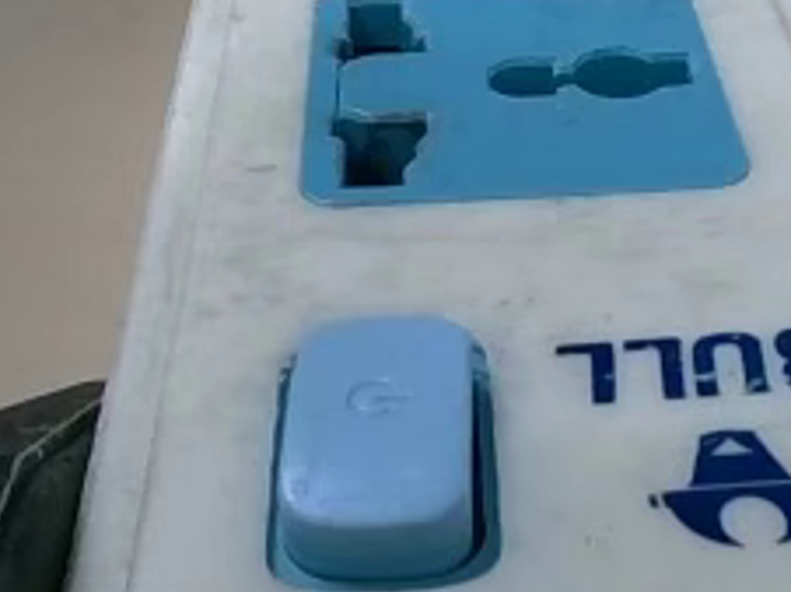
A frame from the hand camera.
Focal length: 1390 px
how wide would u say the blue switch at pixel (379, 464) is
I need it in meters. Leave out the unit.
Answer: 0.010
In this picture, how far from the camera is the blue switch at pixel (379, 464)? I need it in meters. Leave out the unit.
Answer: 0.069
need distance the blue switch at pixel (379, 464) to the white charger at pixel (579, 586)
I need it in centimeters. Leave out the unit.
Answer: 1.2
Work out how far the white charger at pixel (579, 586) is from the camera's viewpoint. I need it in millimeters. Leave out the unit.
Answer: 68
